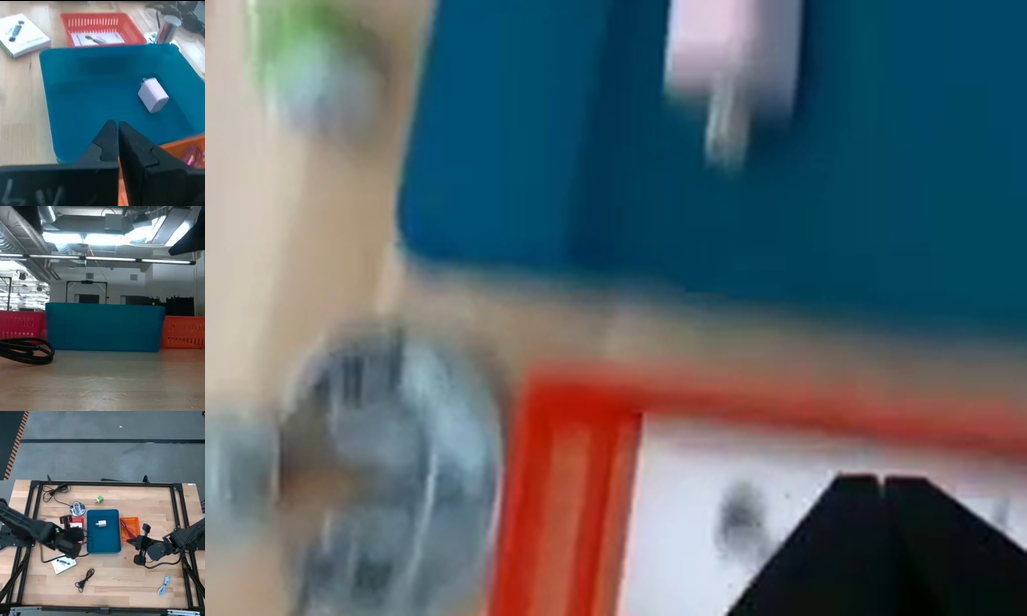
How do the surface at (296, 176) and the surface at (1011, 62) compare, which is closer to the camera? The surface at (1011, 62)
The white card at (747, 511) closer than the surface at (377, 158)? Yes
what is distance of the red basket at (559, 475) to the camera About 310mm
